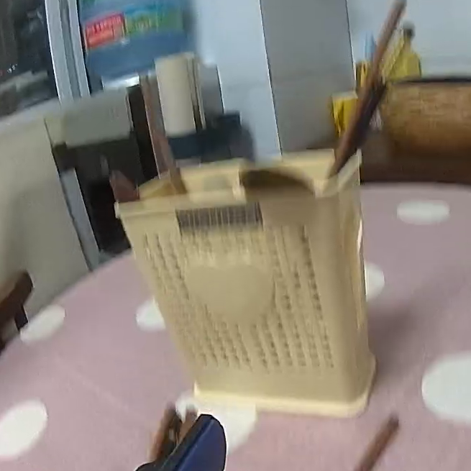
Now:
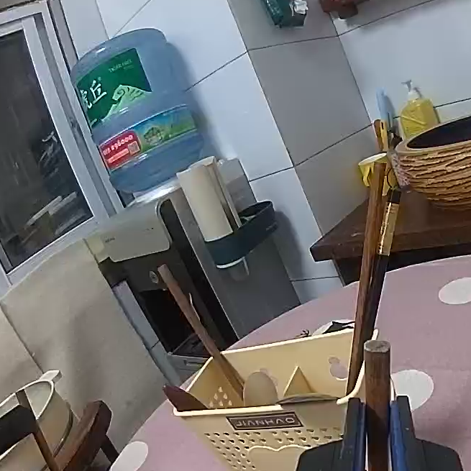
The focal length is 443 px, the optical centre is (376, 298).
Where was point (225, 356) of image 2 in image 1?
[179, 170]
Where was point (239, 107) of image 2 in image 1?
[232, 15]
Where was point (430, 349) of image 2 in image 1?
[384, 252]
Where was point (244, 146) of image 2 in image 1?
[225, 54]
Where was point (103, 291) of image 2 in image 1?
[50, 175]
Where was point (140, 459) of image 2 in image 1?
[54, 323]
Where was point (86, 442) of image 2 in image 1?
[1, 307]
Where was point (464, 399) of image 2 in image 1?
[417, 296]
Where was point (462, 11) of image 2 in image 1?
out of view
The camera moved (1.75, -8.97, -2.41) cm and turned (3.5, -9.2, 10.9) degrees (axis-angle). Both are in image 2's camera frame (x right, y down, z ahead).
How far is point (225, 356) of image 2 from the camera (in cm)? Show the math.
Match in image 1: (179, 170)
Lens distortion: too large to triangulate
Depth ≈ 33.1 cm
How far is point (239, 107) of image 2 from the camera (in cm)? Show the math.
Match in image 1: (232, 15)
Lens distortion: too large to triangulate
Depth ≈ 95.1 cm
